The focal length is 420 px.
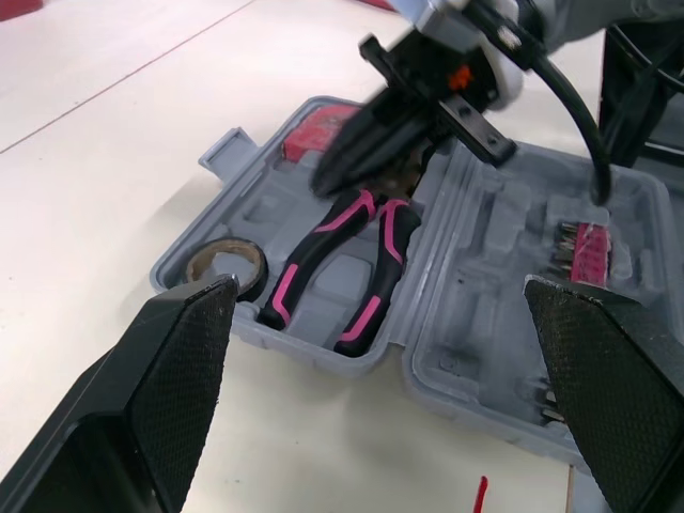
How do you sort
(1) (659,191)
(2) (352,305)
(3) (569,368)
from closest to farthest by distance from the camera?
(3) (569,368), (2) (352,305), (1) (659,191)

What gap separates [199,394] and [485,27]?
15.3 cm

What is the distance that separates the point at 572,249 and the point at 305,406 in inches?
6.70

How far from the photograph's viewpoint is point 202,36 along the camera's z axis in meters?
0.430

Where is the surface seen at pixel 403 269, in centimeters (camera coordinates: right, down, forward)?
(3.2, 0.6, 22.2)

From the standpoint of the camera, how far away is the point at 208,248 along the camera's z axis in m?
0.226

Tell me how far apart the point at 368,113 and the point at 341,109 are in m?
0.085

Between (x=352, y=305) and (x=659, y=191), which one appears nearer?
(x=352, y=305)

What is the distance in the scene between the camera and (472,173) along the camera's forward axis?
267 mm

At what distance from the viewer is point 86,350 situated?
199 millimetres

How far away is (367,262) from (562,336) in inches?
5.89

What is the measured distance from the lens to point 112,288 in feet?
0.727

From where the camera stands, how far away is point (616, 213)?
26.6cm

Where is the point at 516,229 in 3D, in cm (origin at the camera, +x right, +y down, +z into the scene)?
(10.1, -1.7, 24.3)

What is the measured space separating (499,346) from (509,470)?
0.180 ft

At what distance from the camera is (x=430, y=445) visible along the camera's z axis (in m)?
0.176

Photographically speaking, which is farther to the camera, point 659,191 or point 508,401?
point 659,191

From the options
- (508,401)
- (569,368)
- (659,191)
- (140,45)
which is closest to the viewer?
(569,368)

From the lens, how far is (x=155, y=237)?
0.245m

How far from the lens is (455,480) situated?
16.8 centimetres

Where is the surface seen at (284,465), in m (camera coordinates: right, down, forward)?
(-0.023, 0.083, 0.170)

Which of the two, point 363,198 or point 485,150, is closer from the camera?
point 485,150

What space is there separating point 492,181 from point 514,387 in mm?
138
